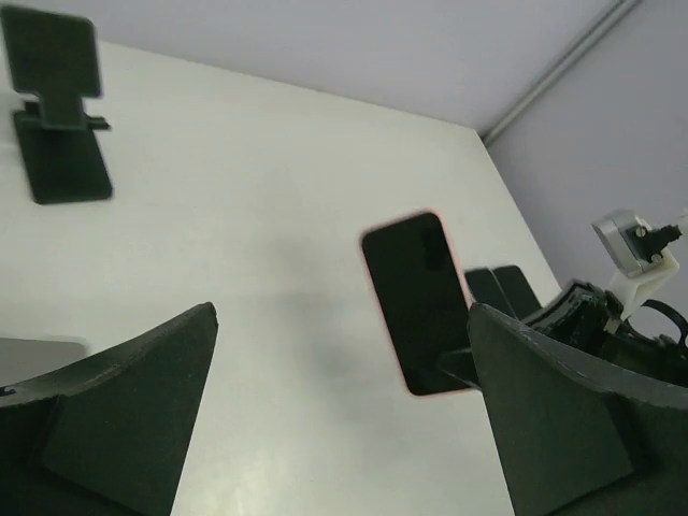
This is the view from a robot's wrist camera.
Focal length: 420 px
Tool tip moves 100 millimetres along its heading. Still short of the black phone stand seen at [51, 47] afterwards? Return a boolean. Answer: true
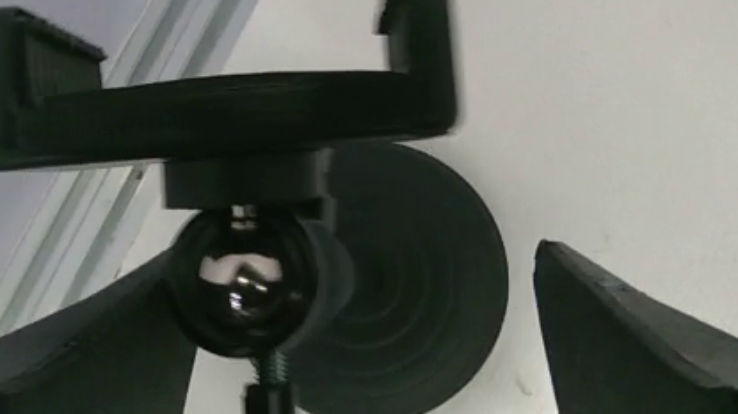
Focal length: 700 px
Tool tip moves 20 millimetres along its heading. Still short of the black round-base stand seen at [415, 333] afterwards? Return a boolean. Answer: true
